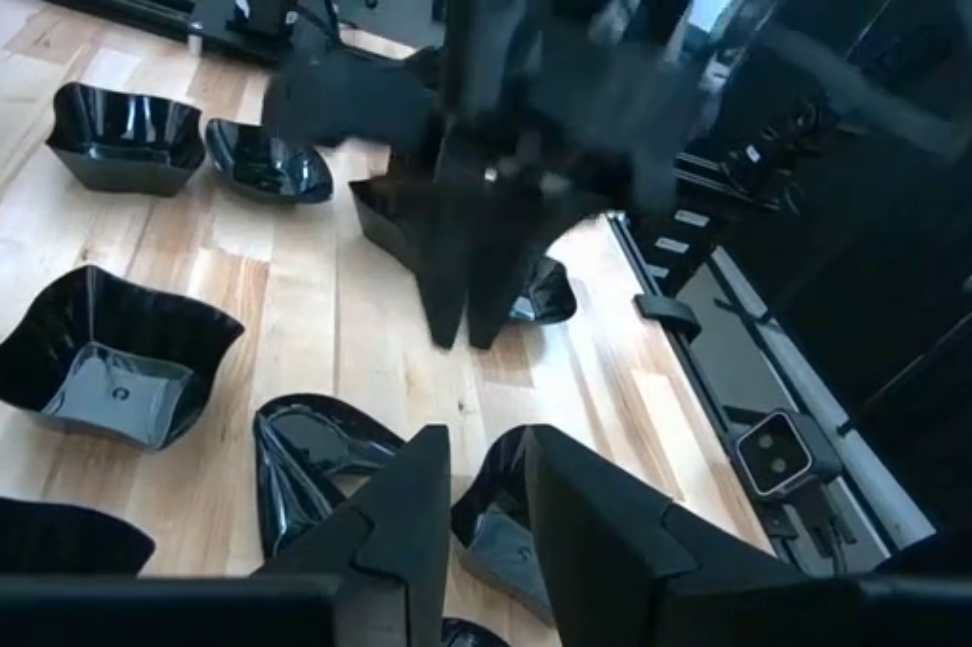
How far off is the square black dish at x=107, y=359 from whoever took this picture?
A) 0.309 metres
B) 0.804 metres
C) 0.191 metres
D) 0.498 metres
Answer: A
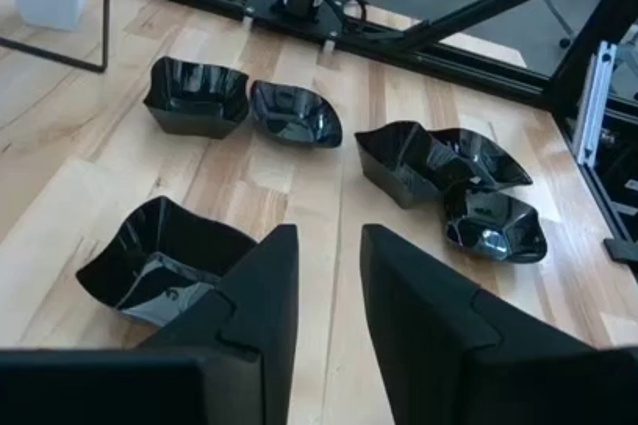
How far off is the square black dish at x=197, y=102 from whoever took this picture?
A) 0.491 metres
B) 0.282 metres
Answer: A
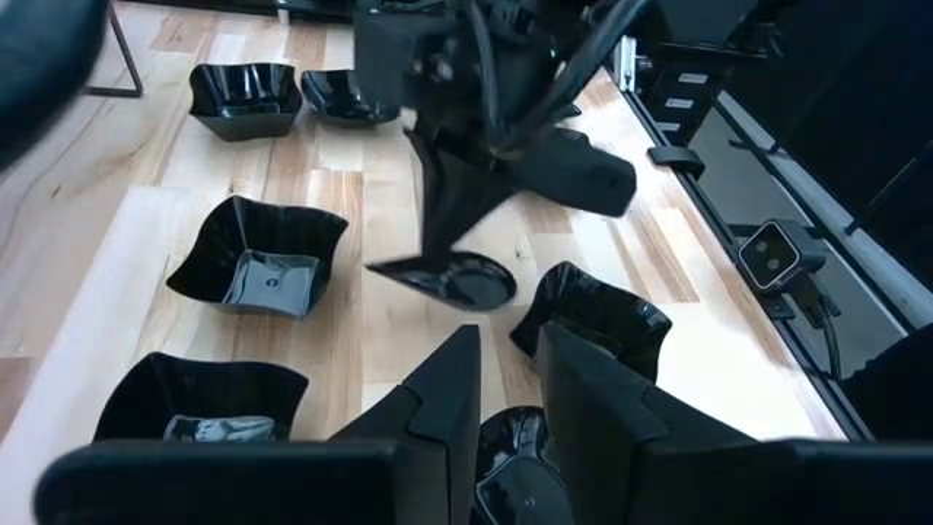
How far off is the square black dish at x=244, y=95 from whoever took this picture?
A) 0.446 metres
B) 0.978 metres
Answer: A
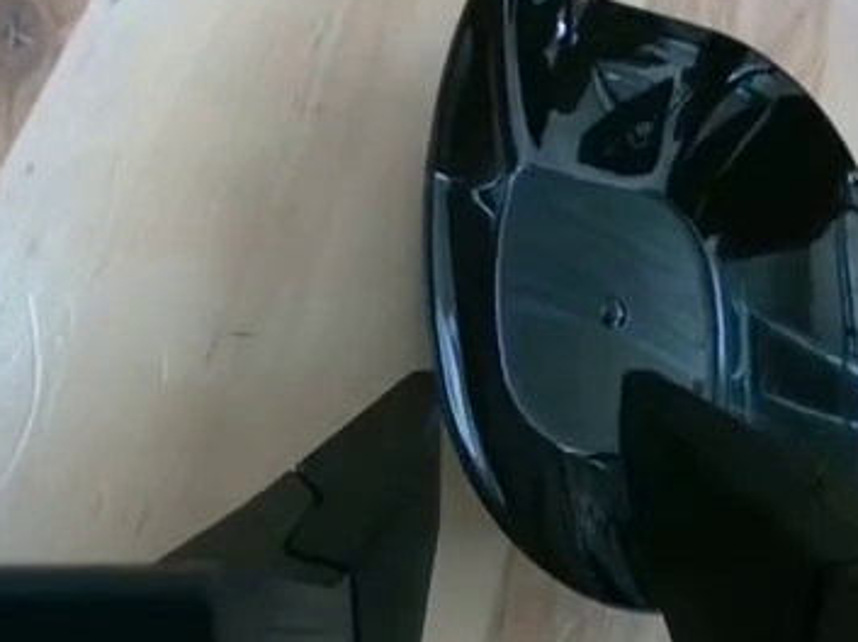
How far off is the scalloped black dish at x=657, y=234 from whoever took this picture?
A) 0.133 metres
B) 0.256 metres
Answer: A
